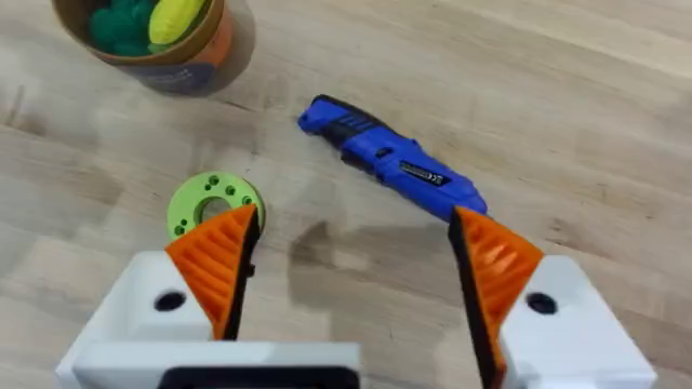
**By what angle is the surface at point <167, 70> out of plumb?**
3 deg

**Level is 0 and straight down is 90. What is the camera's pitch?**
83 deg

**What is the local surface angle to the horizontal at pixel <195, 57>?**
88 deg

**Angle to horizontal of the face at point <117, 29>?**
7 deg

